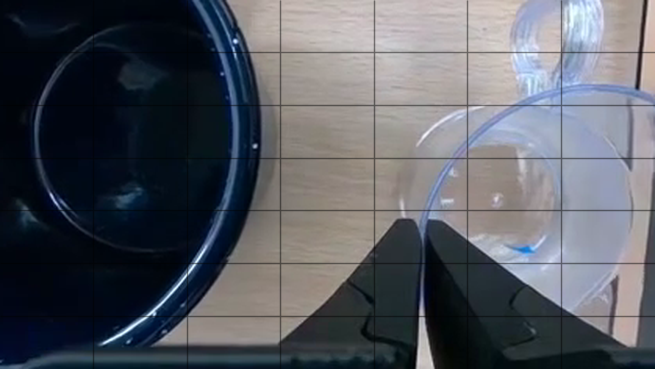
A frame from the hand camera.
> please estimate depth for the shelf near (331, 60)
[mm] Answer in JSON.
{"estimate_mm": 189}
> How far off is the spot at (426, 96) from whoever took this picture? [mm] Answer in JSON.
{"estimate_mm": 188}
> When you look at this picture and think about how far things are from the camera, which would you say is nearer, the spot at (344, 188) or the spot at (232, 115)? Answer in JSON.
{"estimate": "spot at (232, 115)"}
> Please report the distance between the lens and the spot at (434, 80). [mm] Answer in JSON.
{"estimate_mm": 187}
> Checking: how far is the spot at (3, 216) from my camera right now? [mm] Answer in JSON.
{"estimate_mm": 171}
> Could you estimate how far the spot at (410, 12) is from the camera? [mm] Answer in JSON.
{"estimate_mm": 186}
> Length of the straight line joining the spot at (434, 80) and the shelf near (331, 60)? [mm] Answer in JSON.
{"estimate_mm": 40}
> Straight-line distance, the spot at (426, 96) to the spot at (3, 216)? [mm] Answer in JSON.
{"estimate_mm": 146}
